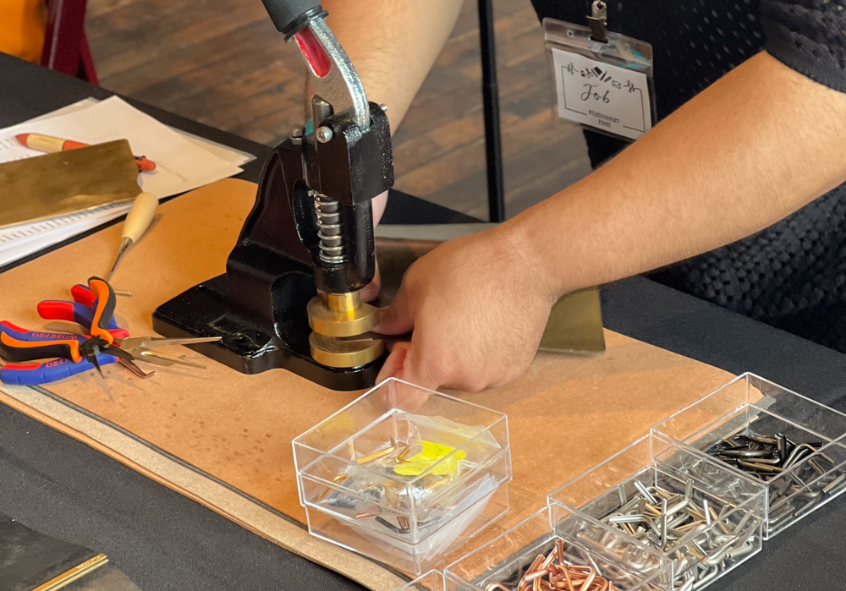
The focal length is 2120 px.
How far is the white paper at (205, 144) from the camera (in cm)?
156.5
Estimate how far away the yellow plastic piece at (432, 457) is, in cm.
114.1
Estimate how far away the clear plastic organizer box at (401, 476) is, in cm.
114.6
